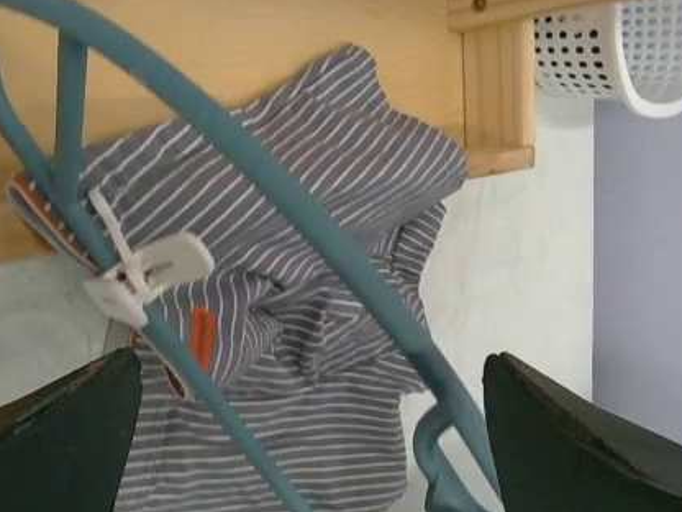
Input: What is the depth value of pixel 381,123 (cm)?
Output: 34.7 cm.
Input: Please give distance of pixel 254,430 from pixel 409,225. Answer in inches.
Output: 6.3 in.
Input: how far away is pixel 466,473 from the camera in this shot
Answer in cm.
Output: 51.6 cm.
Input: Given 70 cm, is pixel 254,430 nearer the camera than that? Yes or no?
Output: Yes.
